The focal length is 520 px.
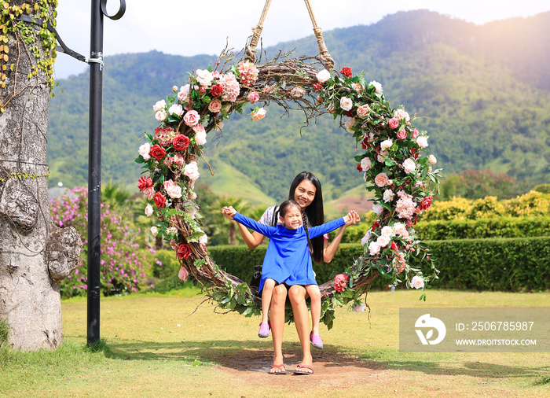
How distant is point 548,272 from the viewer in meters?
9.63

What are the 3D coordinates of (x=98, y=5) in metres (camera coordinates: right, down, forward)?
(-1.64, -1.79, 4.79)

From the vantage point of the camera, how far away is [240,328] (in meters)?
6.96

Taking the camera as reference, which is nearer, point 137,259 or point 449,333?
point 449,333

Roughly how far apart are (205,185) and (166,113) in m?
27.1

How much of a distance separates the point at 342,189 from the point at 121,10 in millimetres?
47404

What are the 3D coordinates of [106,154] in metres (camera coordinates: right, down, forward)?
(-19.80, -5.22, 60.66)

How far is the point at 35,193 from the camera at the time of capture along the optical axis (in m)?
4.42

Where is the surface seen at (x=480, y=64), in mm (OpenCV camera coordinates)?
(31411, -20601, 78938)

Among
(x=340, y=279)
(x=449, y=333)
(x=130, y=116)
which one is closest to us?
(x=340, y=279)

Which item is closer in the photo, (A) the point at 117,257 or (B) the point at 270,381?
(B) the point at 270,381

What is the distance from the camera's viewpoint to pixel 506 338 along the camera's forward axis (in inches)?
225

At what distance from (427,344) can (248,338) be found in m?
2.06

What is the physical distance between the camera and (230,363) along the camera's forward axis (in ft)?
15.1

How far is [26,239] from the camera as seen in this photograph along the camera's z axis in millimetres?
4348

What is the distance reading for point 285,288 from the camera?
4309 millimetres

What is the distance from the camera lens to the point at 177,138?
14.6ft

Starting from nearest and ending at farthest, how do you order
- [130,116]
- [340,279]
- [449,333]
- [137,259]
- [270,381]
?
[270,381] → [340,279] → [449,333] → [137,259] → [130,116]

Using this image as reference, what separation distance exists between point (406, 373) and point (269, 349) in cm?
173

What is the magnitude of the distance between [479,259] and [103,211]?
819 centimetres

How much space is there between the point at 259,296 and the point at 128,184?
5403cm

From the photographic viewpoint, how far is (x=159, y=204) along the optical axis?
438cm

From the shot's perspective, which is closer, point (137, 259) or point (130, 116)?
point (137, 259)
